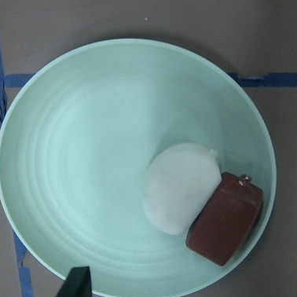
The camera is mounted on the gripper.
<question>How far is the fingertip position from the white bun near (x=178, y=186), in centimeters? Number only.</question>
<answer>9.9</answer>
